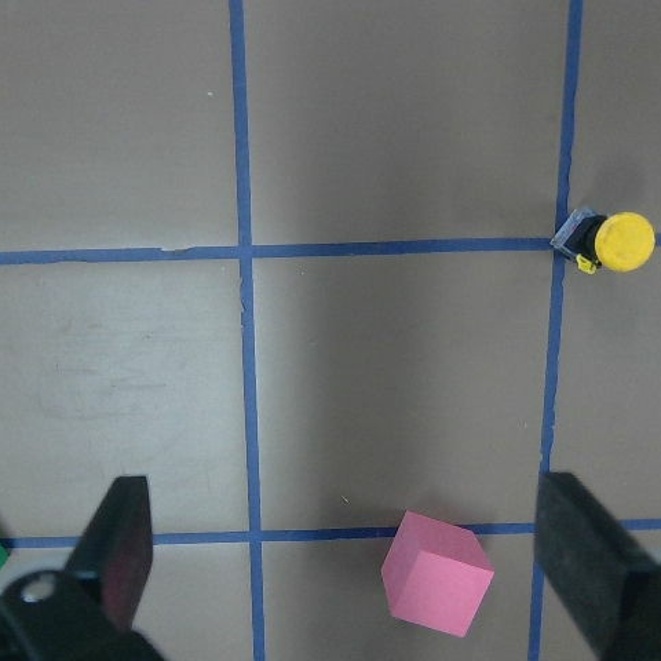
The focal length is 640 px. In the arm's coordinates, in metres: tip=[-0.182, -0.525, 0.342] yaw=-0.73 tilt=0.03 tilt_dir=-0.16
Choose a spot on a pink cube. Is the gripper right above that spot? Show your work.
Pink cube: pixel (437, 568)
Where the gripper would land: (310, 294)
Error right in the image ≈ 0.090 m
Error up in the image ≈ -0.198 m
Image right, in the arm's axes = (cos(yaw), sin(yaw)) = (cos(-0.73), sin(-0.73)) = (0.745, -0.667)
Image up, in the arm's axes = (-sin(yaw), cos(yaw)) = (0.667, 0.745)
Move = error right × image right + error up × image up = 0.090 × (0.745, -0.667) + (-0.198) × (0.667, 0.745) = (-0.065, -0.208) m
New position = tip + move = (-0.182, -0.525) + (-0.065, -0.208) = (-0.247, -0.733) m
Length of the move = √((-0.065)² + (-0.208)²) = 0.218 m
Lined up (within 0.02 m)? 0.218 ≥ 0.02, so no
